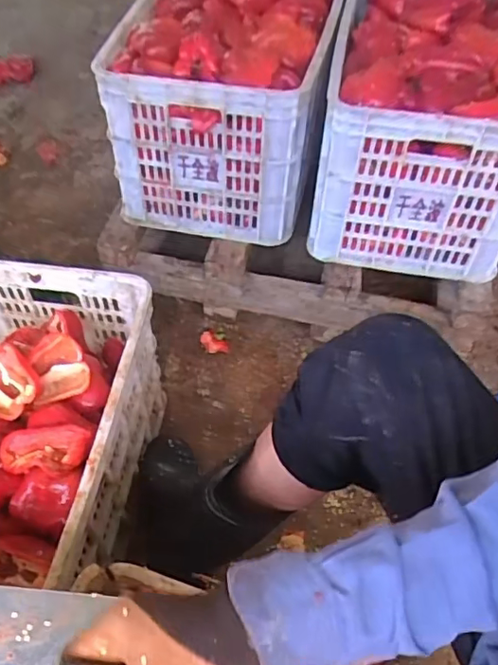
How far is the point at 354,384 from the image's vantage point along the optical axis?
23.49 inches

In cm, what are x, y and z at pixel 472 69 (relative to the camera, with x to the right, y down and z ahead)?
(34.7, -40.1, 99.0)

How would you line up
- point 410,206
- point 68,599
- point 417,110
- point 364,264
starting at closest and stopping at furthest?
1. point 68,599
2. point 417,110
3. point 410,206
4. point 364,264

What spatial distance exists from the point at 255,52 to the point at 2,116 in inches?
46.14

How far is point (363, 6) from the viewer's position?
4.021 feet

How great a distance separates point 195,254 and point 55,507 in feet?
2.243

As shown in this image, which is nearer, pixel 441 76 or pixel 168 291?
pixel 441 76

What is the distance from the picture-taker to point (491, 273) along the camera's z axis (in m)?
1.073

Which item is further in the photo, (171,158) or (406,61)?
(171,158)

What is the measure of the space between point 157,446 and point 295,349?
383mm

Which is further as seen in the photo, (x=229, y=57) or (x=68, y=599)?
(x=229, y=57)

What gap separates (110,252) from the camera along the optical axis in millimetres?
1133

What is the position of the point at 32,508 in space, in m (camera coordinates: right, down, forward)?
(-0.274, 0.222, 0.666)

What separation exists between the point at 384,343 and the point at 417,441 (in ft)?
0.344

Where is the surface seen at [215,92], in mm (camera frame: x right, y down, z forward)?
(-56, -366, 947)

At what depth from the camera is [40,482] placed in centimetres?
67.9

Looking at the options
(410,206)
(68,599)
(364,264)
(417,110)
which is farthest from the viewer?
(364,264)

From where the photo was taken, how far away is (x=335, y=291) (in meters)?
1.077

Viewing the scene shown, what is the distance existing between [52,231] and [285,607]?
126.1 centimetres

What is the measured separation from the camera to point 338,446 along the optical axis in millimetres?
611

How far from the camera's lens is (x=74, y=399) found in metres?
0.774

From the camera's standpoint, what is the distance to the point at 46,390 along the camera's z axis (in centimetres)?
78.3

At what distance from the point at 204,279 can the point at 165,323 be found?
0.142m
